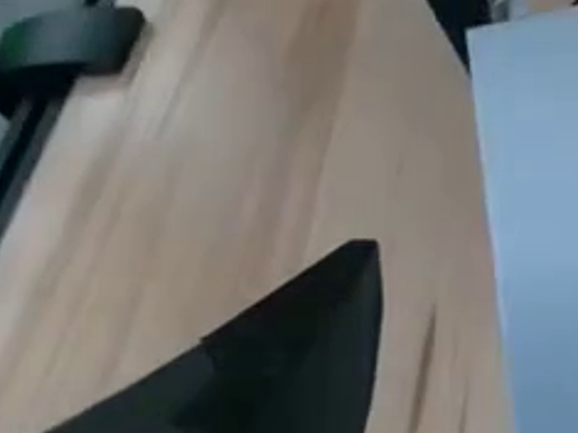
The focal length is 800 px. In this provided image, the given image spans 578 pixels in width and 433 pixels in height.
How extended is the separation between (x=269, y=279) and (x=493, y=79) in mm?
84

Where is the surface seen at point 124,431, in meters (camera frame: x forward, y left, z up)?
(0.065, 0.012, -0.016)

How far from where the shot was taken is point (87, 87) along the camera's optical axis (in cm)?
27.2

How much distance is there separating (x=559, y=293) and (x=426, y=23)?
0.418ft

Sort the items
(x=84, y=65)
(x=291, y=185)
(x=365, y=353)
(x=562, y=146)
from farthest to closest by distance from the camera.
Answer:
(x=84, y=65) > (x=291, y=185) > (x=562, y=146) > (x=365, y=353)

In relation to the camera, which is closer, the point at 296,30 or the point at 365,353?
the point at 365,353

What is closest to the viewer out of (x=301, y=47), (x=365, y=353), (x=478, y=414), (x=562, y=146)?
(x=365, y=353)

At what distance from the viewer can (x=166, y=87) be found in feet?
0.837

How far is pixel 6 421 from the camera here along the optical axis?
21.3 cm

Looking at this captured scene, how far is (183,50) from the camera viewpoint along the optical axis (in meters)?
0.262

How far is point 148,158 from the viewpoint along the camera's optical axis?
0.241 meters

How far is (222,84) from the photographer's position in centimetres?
24.5

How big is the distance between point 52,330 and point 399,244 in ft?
0.302

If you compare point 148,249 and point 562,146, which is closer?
point 562,146

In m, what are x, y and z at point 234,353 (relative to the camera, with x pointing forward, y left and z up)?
(0.077, 0.004, -0.012)

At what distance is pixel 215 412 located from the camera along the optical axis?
0.067 metres

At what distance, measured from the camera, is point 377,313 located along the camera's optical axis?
9.8 centimetres

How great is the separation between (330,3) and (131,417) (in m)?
0.195

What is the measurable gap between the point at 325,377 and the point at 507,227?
0.178ft

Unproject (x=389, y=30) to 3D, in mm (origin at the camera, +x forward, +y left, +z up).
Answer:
(226, -29, 53)

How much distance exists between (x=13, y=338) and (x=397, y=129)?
111 millimetres

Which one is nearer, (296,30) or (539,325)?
(539,325)

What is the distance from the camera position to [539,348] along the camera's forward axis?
0.110 meters
